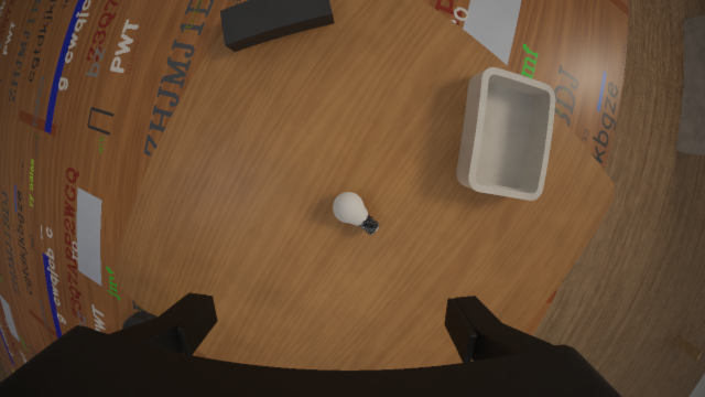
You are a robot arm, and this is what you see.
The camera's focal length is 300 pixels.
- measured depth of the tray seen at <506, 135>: 24.7 centimetres
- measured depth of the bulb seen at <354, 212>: 24.0 centimetres
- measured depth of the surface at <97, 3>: 22.3 centimetres
